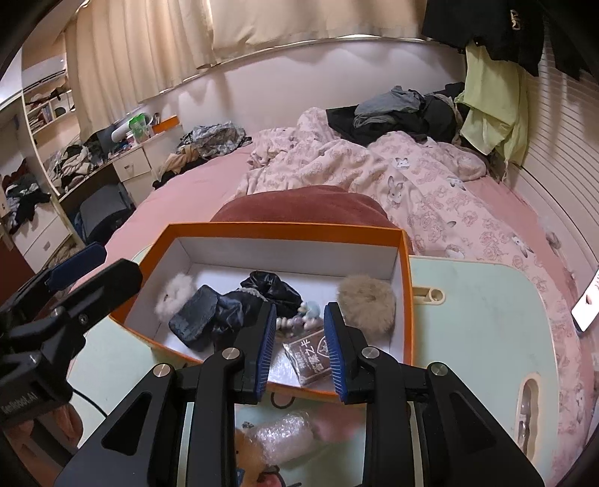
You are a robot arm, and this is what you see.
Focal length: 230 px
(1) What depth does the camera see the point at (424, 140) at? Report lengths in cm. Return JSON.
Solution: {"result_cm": 69.6}
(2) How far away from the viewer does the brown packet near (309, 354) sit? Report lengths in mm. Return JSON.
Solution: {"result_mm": 147}
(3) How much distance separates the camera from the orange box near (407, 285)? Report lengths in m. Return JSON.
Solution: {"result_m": 0.133}
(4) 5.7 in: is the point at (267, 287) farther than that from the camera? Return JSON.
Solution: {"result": true}
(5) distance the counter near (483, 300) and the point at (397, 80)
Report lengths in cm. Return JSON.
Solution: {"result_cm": 113.6}
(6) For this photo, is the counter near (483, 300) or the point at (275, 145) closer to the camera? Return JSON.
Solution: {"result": "counter near (483, 300)"}
